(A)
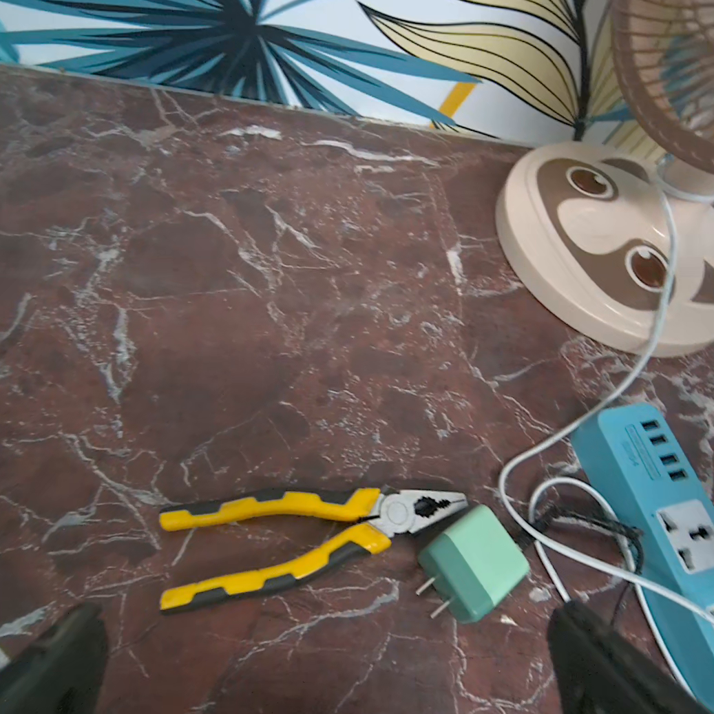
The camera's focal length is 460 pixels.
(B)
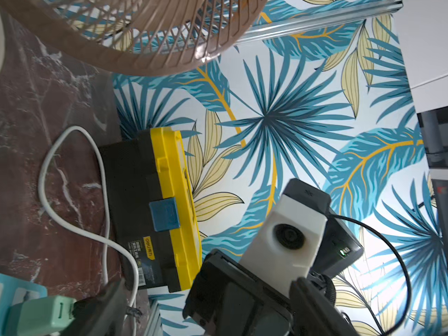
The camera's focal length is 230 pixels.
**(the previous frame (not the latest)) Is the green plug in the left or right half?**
right

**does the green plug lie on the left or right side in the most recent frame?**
left

